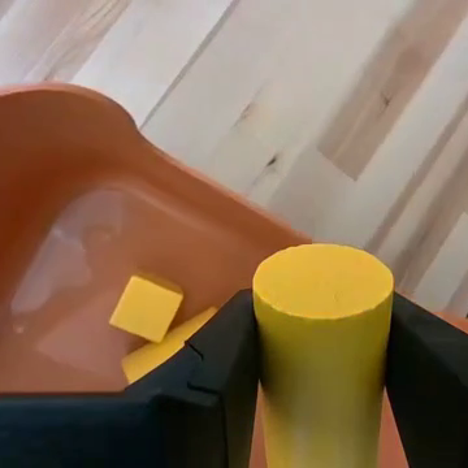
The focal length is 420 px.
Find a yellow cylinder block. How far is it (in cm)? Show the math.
Position in the image: (324, 293)
Opposite edges: (263, 355), (385, 355)
Apparent span = 385 − 263 = 122 px
Actual span ≈ 2.5 cm
Distance from the camera = focal length × actual span ÷ apparent span = 420 × 2.5 ÷ 122 = 8.6 cm
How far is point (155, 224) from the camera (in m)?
0.251
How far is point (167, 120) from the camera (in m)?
0.250
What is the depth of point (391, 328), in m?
0.086
